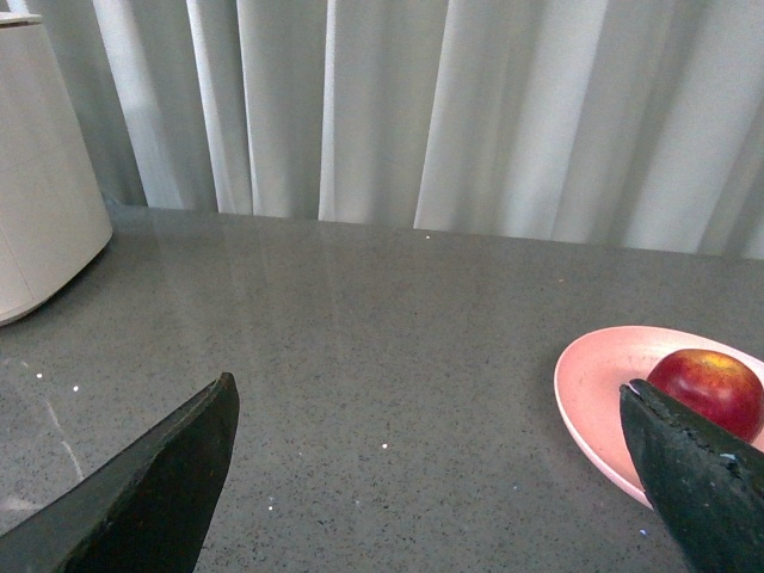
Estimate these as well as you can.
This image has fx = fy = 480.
Prompt: teleop check: sideways distance from claw to the plate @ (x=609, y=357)?
a. left 8.5 inches
b. right 8.5 inches
Response: b

Prompt: How far forward of the tool tip is the plate, along the tool axis?
a. 11.6 inches
b. 20.7 inches
c. 37.2 inches
d. 6.4 inches
Response: a

